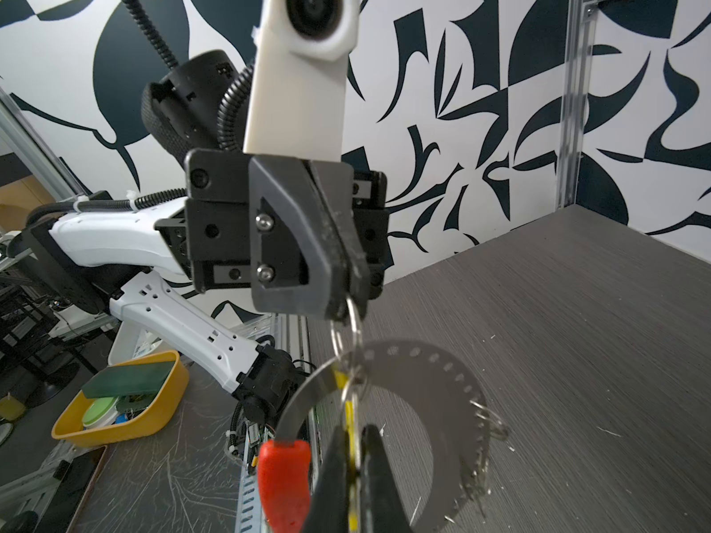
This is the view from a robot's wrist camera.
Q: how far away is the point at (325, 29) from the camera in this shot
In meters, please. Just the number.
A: 0.119
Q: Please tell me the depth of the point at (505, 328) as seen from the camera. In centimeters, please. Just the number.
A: 52.8
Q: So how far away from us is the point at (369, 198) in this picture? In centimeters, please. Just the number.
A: 17.0
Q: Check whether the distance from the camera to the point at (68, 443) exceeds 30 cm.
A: Yes.
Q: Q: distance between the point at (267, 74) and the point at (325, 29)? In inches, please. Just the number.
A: 1.1
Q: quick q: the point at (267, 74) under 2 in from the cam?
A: No.
